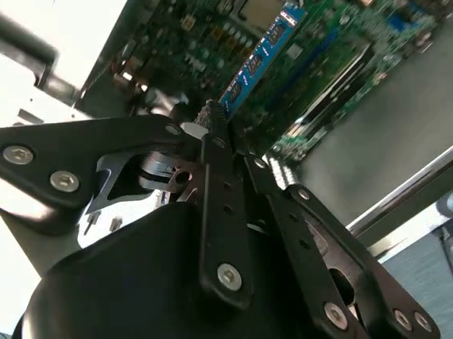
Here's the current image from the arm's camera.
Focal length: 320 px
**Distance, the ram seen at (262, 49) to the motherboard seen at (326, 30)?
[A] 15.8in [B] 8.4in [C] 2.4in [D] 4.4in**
B

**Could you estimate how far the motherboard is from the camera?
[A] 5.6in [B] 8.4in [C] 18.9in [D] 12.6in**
D

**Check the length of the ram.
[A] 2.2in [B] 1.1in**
A

